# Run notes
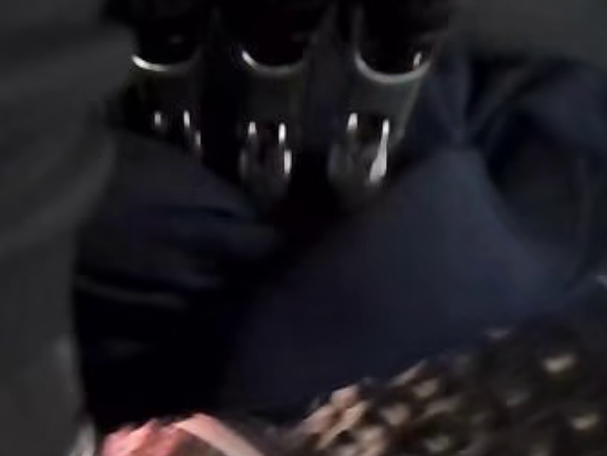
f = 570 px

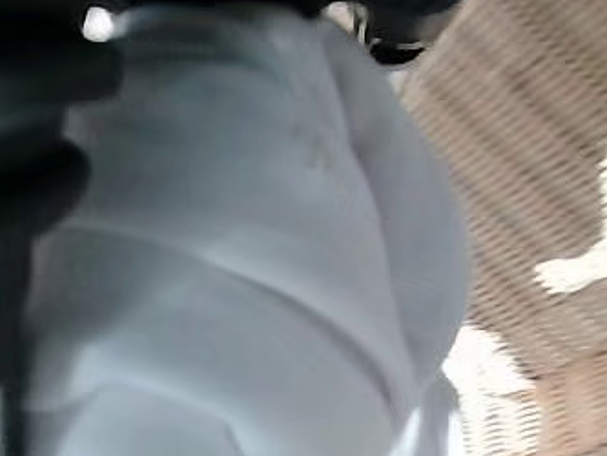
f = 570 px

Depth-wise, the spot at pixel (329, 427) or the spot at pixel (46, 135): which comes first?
spot at pixel (46, 135)
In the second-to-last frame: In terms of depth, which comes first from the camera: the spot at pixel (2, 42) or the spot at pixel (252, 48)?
spot at pixel (2, 42)
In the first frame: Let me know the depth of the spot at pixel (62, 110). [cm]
5.9
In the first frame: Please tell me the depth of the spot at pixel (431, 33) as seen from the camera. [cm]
9.8
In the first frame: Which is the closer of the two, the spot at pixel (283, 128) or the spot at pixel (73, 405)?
spot at pixel (73, 405)
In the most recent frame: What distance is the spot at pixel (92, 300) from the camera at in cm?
7.9
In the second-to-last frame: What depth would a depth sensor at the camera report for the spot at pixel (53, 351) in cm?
8.2
